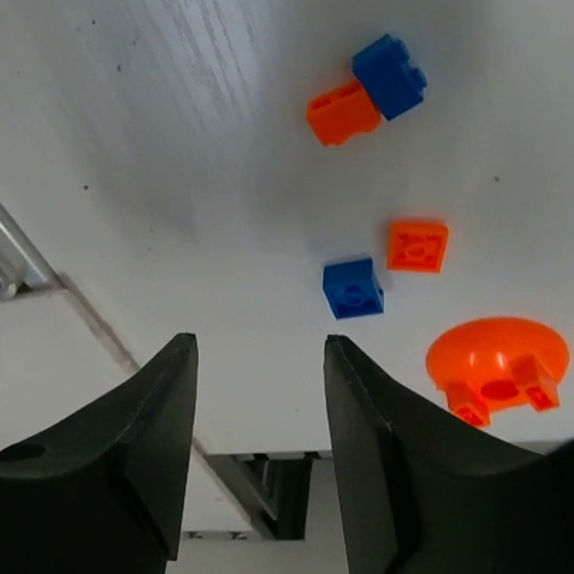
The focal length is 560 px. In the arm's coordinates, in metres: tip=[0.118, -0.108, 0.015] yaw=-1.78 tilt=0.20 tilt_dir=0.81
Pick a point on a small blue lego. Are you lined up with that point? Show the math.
Small blue lego: pixel (353, 292)
Where the gripper would land: (278, 253)
Error right in the image ≈ 0.025 m
Error up in the image ≈ -0.005 m
Image right, in the arm's axes = (cos(yaw), sin(yaw)) = (cos(-1.78), sin(-1.78)) = (-0.208, -0.978)
Image up, in the arm's axes = (-sin(yaw), cos(yaw)) = (0.978, -0.208)
Move = error right × image right + error up × image up = 0.025 × (-0.208, -0.978) + (-0.005) × (0.978, -0.208) = (-0.010, -0.023) m
New position = tip + move = (0.118, -0.108) + (-0.010, -0.023) = (0.108, -0.131) m
Distance to move = √((-0.010)² + (-0.023)²) = 0.025 m
Lined up (within 0.02 m)? 0.025 ≥ 0.02, so no
